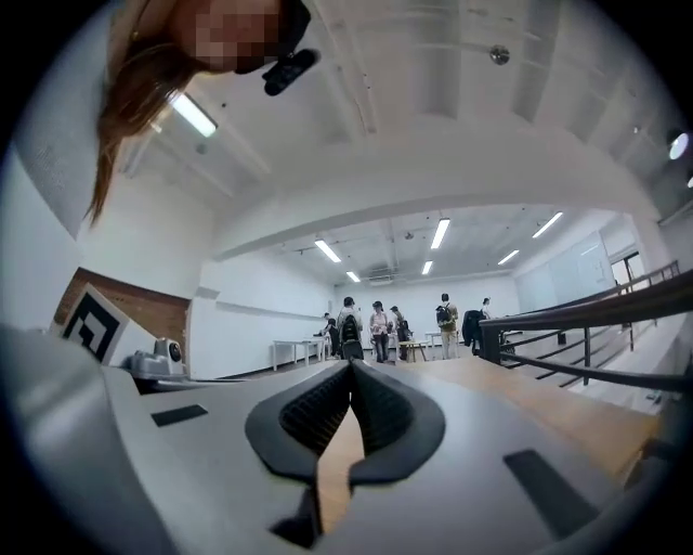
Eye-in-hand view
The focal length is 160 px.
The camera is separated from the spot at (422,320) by 5.32 metres.
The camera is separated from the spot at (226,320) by 2.61 metres.
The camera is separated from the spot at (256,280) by 3.39 metres.
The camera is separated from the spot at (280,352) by 3.84 metres.
